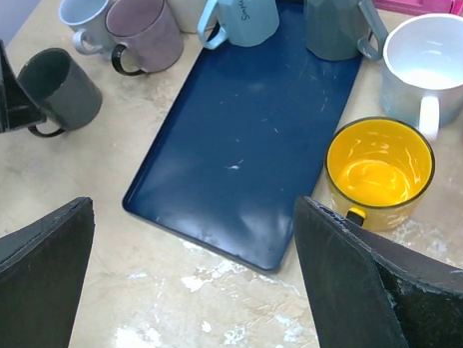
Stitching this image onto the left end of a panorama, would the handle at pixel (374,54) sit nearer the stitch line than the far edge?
yes
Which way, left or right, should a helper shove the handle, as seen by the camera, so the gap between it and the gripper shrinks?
left
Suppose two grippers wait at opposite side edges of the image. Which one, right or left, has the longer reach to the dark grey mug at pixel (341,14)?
left
